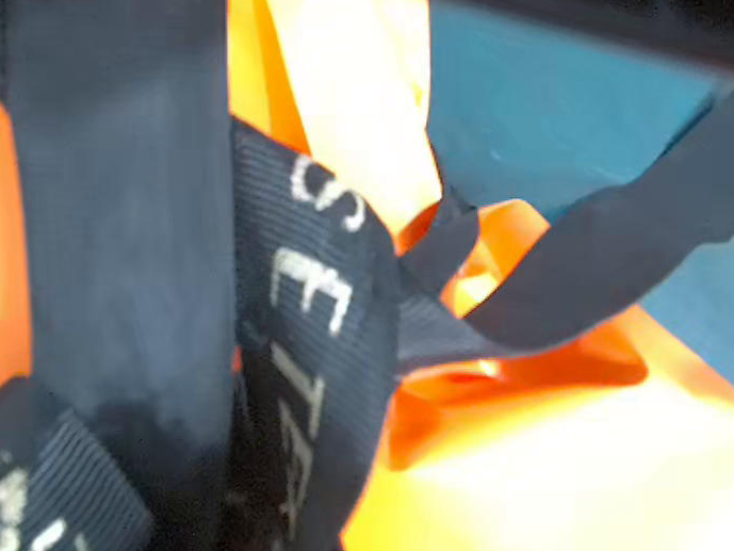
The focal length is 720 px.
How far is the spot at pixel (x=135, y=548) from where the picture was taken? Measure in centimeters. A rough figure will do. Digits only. 8
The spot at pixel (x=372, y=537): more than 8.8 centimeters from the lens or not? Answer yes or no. Yes
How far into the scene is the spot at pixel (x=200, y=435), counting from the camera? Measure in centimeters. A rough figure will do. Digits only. 8
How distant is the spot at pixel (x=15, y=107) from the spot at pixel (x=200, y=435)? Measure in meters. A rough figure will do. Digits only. 0.04
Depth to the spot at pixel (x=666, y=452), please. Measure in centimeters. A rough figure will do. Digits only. 13
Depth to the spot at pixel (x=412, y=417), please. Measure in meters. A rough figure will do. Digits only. 0.12
